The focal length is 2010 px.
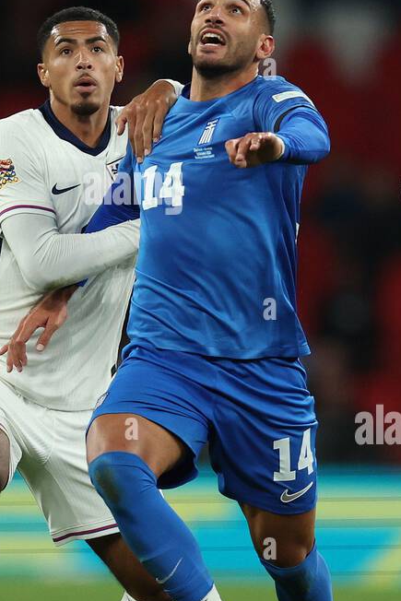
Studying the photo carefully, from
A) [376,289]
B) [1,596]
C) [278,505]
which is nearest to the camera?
[278,505]

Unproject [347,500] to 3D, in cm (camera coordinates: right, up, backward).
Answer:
(96, -131, -1329)

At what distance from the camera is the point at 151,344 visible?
6.28m

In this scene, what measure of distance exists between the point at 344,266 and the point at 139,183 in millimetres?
9834

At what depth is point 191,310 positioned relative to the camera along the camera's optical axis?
6.27 meters

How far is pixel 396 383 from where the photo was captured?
51.2ft

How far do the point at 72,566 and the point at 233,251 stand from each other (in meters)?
7.56

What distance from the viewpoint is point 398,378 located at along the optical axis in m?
15.7

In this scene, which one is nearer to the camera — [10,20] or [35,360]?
[35,360]

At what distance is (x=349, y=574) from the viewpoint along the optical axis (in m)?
13.4

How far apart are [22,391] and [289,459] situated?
114 cm

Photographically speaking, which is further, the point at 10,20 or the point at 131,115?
the point at 10,20

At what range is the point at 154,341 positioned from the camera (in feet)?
20.6

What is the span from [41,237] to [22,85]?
1010 centimetres

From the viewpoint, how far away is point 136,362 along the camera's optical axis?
6253 mm

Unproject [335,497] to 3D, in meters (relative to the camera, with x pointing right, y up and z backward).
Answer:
(0.88, -1.29, -13.29)

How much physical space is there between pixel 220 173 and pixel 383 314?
10102 millimetres

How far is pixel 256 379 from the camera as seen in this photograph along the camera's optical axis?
6252mm

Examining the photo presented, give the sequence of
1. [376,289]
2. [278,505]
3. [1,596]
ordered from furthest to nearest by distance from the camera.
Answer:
[376,289], [1,596], [278,505]

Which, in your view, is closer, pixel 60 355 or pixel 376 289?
pixel 60 355

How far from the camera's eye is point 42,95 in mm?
16481

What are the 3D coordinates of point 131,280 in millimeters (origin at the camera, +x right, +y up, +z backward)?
(-251, 72, -7286)

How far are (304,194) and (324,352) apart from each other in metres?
1.79
